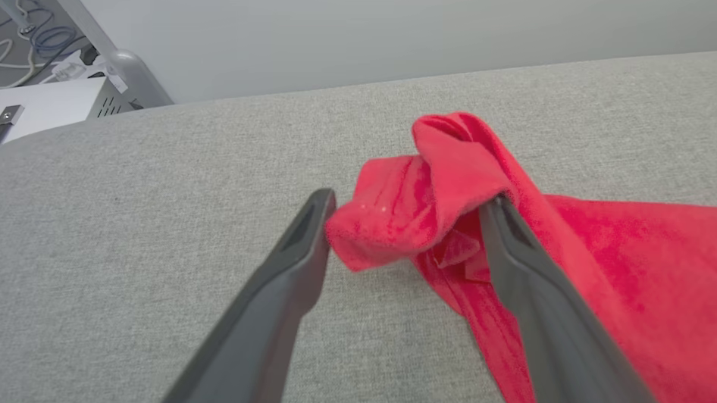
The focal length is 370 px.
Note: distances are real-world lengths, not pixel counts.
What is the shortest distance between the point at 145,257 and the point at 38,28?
4.032 ft

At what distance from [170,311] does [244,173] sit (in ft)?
0.287

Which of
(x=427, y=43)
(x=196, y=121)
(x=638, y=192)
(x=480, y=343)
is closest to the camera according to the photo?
(x=480, y=343)

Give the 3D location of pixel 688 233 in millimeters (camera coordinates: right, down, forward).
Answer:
(164, 17, 168)

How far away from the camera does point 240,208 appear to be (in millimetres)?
221

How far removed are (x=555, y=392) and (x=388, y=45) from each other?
48.3 centimetres

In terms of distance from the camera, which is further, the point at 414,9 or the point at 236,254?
the point at 414,9

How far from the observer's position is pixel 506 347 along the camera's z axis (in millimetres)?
161

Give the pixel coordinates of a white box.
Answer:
[0,126]

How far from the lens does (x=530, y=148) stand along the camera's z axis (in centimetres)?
22.2

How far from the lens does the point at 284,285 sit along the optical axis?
0.075m

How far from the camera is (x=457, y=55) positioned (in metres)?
0.487

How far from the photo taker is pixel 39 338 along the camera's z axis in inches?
7.69

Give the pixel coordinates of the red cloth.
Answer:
(432, 202)

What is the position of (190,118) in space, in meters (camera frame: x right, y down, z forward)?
(-0.125, -0.063, 0.283)

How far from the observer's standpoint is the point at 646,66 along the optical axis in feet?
0.876

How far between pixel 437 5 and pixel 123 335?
0.437m

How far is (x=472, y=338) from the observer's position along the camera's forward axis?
0.167 m

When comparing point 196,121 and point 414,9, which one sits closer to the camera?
point 196,121
